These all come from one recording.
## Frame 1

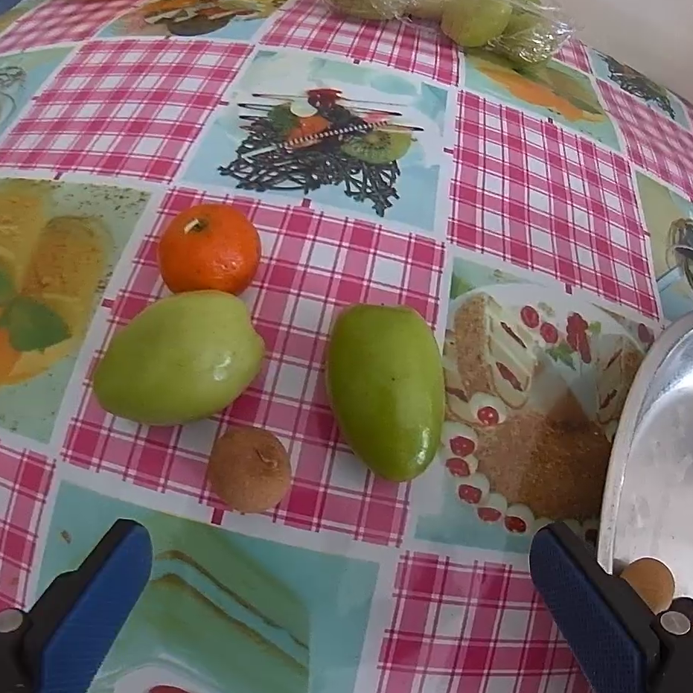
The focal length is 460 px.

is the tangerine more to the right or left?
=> Left
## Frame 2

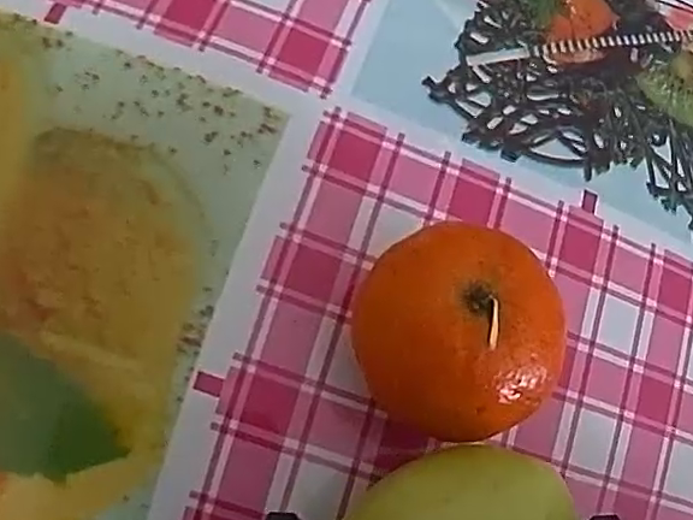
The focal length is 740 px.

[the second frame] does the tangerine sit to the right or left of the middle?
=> Right
